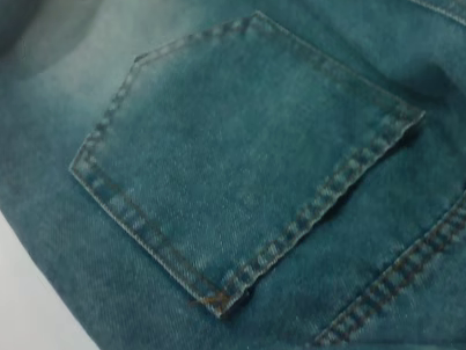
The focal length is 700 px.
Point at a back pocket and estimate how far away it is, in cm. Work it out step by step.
Pixel: (235, 133)
Opposite edges: (133, 236), (317, 50)
Size in pixels = √((317 - 133)² + (236 - 50)²) = 262 px
Actual size ≈ 11.7 cm
Depth = focal length · actual size / size in pixels = 700 · 11.7 / 262 = 31.3 cm
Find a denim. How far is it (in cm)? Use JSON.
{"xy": [333, 176], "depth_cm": 28.2}
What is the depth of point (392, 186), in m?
0.273
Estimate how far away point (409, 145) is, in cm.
28.1
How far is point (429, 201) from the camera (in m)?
0.265
